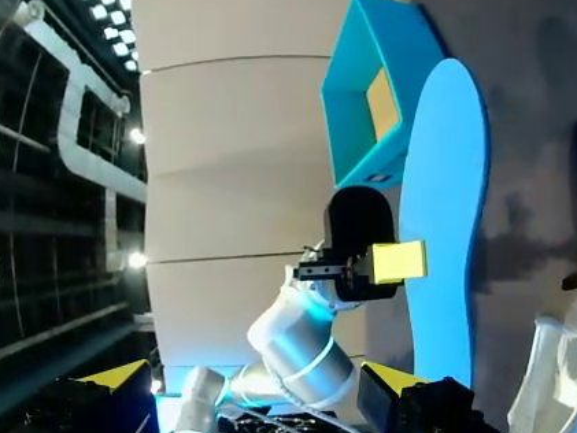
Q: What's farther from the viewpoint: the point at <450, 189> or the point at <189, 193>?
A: the point at <189, 193>
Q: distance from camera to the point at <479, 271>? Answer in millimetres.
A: 383 millimeters
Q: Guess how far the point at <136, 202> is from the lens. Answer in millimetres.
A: 5563 millimeters
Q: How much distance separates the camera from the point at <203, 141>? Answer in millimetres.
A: 1914 millimeters
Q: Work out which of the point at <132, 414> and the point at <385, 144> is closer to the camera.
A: the point at <132, 414>
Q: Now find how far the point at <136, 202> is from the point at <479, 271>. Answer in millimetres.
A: 6283 millimeters
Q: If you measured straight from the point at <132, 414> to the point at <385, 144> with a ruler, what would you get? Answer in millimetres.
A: 454 millimeters
